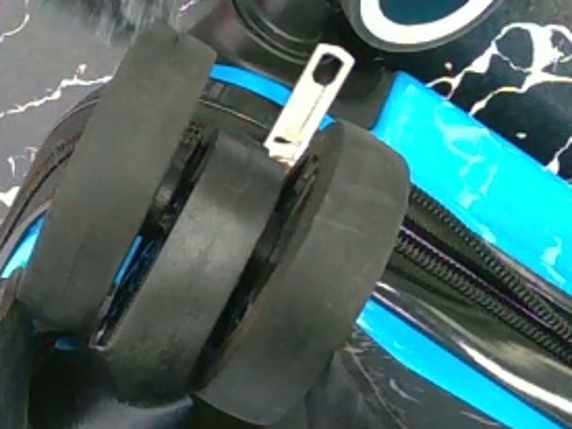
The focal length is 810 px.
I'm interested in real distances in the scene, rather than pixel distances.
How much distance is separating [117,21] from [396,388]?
0.105 m

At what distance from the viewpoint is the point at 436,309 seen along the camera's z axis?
208 mm

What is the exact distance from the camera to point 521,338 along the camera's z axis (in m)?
0.211

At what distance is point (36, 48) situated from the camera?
0.367 metres

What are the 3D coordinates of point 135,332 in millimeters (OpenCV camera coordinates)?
(-24, 18, 125)

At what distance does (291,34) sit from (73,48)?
14.1 centimetres

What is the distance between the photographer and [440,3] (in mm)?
250

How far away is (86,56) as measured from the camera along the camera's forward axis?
361 mm

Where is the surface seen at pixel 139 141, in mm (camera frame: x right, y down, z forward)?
(-23, -11, 123)

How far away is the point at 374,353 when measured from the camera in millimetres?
132

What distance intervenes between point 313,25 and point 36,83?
0.170 meters

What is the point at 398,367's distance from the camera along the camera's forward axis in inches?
4.64

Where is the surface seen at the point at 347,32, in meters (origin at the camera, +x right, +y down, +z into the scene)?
(0.020, -0.061, 0.272)

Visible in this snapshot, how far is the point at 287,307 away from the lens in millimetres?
126

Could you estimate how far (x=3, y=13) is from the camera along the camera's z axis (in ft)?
1.188
